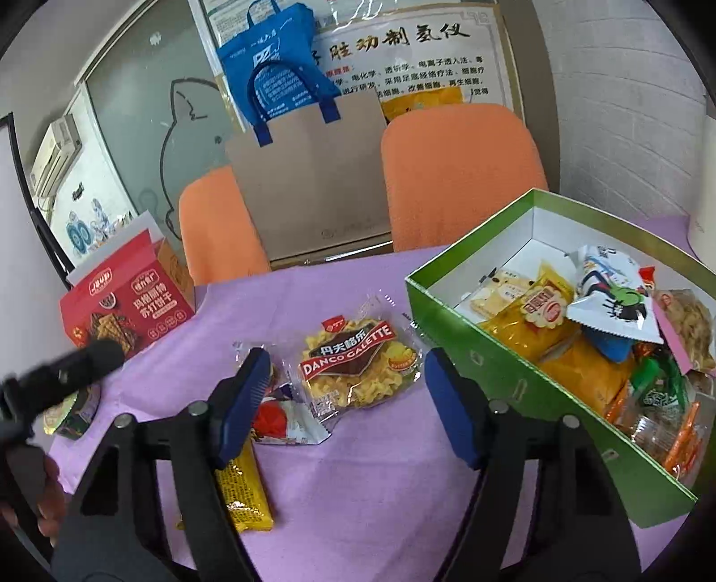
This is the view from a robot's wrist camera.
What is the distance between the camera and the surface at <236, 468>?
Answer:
The depth of the surface at <236, 468> is 154 mm.
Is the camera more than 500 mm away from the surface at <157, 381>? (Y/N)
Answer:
N
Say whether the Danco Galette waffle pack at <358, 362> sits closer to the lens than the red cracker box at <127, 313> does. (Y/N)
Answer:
Y
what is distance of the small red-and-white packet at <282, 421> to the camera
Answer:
The image puts the small red-and-white packet at <282, 421> at a depth of 173 mm.
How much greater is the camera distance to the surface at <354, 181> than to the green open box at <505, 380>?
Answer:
Compared with the green open box at <505, 380>, the surface at <354, 181> is farther from the lens by 508 mm.
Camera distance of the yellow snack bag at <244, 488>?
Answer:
From the viewpoint of this photo, the yellow snack bag at <244, 488> is 142 mm away.
